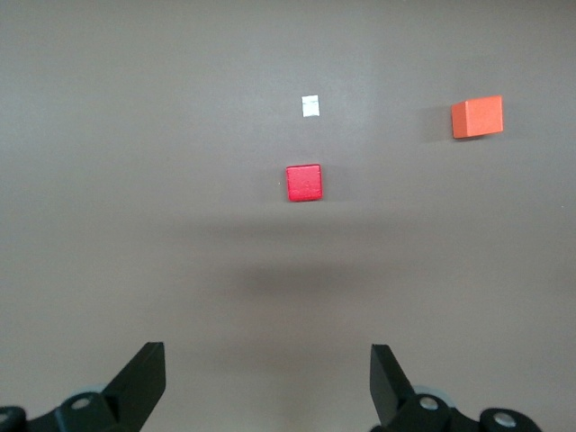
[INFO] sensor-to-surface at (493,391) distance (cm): 60.3
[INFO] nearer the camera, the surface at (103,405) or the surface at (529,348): surface at (103,405)
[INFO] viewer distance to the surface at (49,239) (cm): 57.6
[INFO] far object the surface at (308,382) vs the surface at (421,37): surface at (308,382)
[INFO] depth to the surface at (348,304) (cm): 58.0
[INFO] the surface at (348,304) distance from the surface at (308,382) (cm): 16.1
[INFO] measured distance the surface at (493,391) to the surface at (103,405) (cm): 69.0
